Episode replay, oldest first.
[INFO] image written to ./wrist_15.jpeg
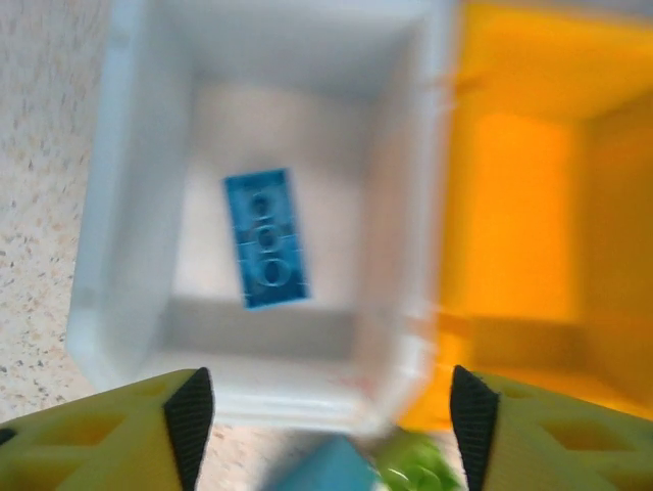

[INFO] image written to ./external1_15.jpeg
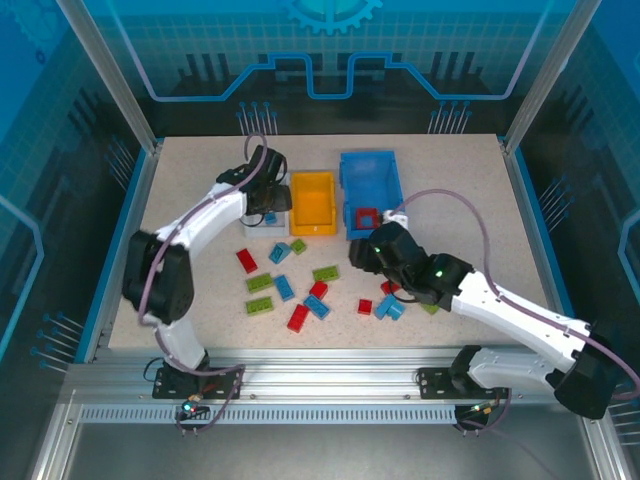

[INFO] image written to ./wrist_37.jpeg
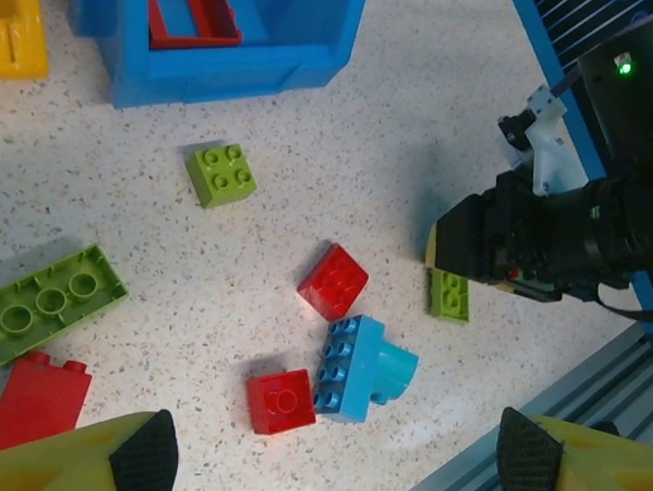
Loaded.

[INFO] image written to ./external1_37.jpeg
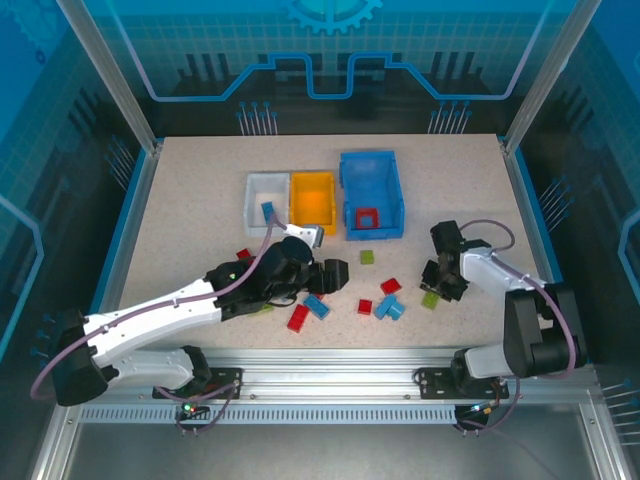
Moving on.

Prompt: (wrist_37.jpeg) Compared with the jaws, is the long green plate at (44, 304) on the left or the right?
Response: left

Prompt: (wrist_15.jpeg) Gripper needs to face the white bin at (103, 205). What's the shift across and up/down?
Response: 7.7 cm left and 2.4 cm up

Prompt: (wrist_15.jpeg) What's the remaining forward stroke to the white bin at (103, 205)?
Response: approximately 5.6 cm

